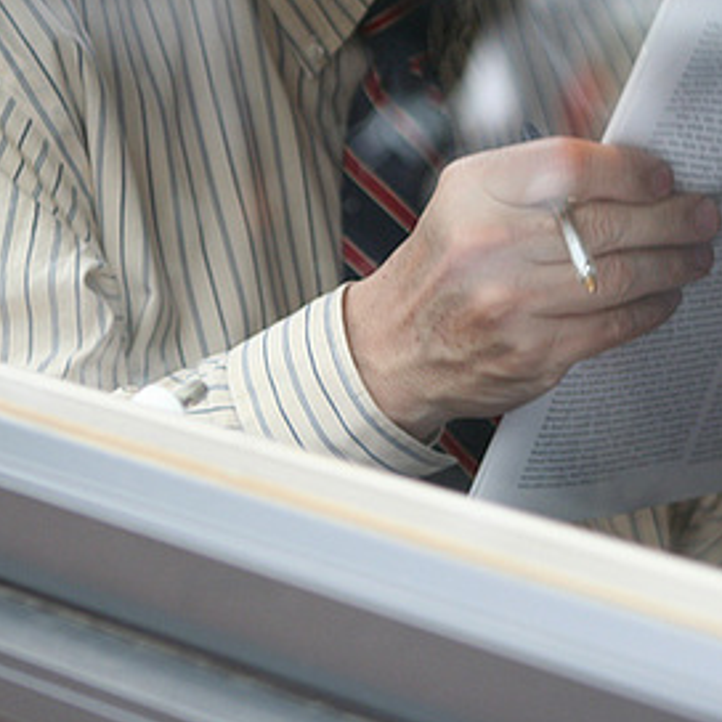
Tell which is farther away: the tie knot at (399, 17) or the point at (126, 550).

Between the tie knot at (399, 17) and the point at (126, 550), the more distant from the lens is the tie knot at (399, 17).

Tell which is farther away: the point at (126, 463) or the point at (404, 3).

Between the point at (126, 463) and the point at (404, 3), the more distant from the lens is the point at (404, 3).

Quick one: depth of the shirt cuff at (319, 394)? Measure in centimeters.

The estimated depth of the shirt cuff at (319, 394) from the camera is 97.8 centimeters.

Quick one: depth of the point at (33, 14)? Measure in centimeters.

From the viewpoint of this photo, the point at (33, 14) is 107.9 centimeters away.

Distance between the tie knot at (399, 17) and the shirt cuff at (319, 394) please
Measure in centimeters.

Measured point to point, the tie knot at (399, 17) and the shirt cuff at (319, 394) are 18.5 centimeters apart.

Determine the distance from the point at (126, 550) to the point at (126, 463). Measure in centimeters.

The point at (126, 463) lies at a distance from the point at (126, 550) of about 3.0 centimeters.

